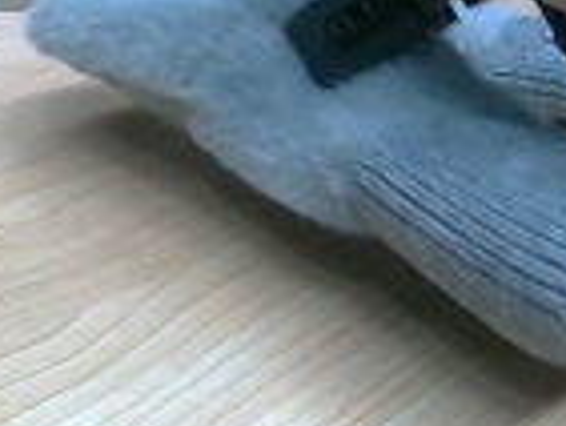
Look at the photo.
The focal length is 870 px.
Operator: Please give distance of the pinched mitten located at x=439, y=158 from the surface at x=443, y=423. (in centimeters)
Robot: Approximately 6.0 cm.
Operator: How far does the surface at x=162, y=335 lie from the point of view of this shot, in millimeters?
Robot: Approximately 216 mm.
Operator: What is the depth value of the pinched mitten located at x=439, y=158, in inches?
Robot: Approximately 8.2 in.
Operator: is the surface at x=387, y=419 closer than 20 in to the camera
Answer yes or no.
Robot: Yes.
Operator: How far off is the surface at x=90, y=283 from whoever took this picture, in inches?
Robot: Approximately 9.2 in.
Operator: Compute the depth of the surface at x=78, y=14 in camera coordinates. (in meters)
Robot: Approximately 0.268 m.
